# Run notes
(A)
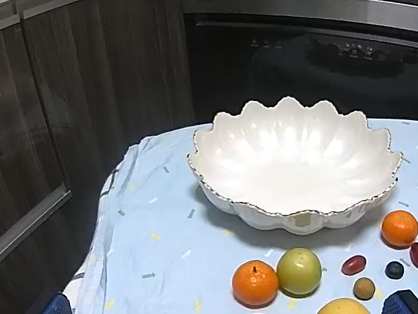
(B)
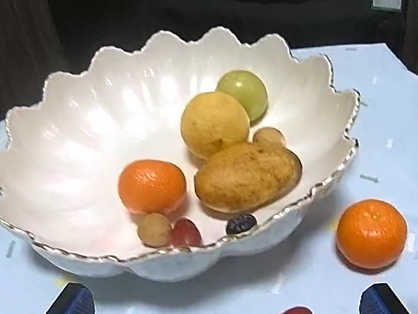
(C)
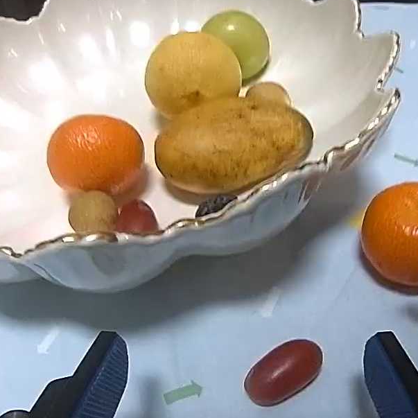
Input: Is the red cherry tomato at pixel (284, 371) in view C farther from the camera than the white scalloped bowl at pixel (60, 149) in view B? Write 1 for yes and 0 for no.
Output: 0
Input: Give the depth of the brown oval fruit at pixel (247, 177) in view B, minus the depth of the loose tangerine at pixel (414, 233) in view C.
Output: 9.1 cm
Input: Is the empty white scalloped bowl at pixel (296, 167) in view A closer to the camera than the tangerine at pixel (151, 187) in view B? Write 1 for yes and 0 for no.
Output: 0
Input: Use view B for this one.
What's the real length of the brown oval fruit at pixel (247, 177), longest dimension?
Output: 7.4 cm
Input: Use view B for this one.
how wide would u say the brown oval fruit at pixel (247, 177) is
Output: 4.7 cm
